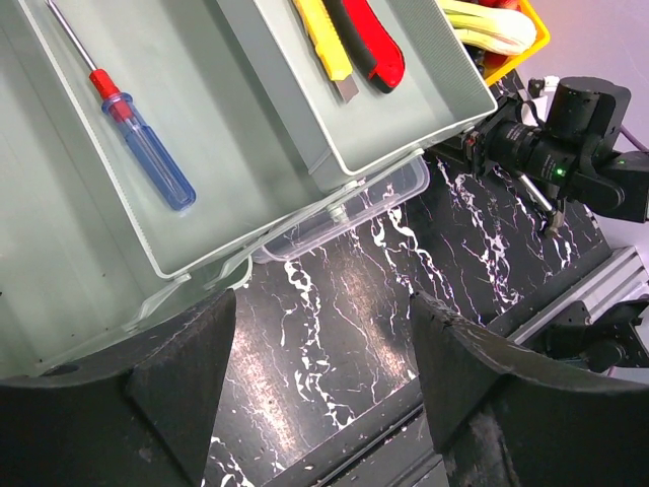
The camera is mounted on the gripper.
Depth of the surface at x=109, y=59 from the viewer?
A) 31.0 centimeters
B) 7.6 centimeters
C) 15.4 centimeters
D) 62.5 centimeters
A)
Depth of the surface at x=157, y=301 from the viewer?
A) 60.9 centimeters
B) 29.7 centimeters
B)
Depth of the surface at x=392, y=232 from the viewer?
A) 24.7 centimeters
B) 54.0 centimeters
B)
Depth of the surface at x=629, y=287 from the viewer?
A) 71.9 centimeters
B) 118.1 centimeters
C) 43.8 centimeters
A)
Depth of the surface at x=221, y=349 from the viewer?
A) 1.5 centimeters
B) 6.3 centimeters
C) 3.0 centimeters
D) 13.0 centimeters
D)
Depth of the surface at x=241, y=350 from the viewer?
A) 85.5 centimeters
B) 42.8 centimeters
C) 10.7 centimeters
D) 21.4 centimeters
B)
